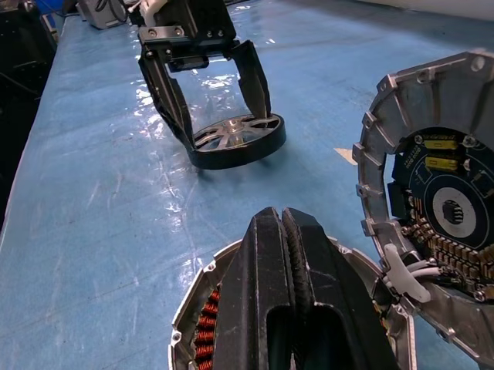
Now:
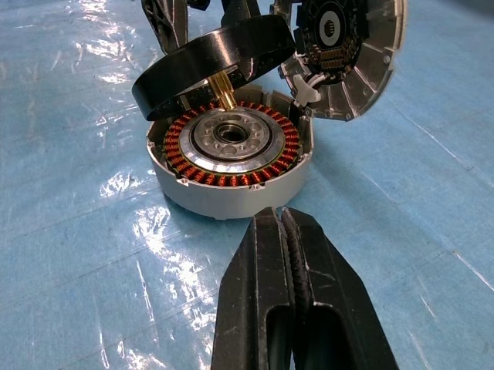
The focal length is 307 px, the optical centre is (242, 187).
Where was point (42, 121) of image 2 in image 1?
[68, 286]
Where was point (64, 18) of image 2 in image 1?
[107, 139]
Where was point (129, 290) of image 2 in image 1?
out of view
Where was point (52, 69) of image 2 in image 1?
[88, 206]
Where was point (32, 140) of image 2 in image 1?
[54, 319]
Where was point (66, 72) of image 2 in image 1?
[102, 209]
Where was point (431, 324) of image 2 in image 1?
out of view
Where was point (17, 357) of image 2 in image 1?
out of view
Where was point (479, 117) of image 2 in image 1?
out of view
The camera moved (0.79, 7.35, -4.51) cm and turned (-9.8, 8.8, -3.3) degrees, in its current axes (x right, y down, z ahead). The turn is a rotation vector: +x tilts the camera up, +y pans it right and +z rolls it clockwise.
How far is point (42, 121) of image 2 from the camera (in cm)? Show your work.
In image 1: (68, 286)
Lens distortion: small
Without the rotation = (68, 286) rotated by (9.8, -8.8, 3.3) degrees = (3, 226)
Disparity in y = 226 - 121 = 105 px
Pixels from centre = 226 - 187 = 39 px
Depth = (focal length * move down - pixels from centre * move ahead) / disparity = (307 * 7.35 - 39 * (-4.51)) / 105 = (2256.45 - (-175.89)) / 105 = 2432.34 / 105 = 23.2 cm
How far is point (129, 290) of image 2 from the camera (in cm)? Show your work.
In image 1: out of view, so can't triangulate
Estimated depth ~ 15.0 cm
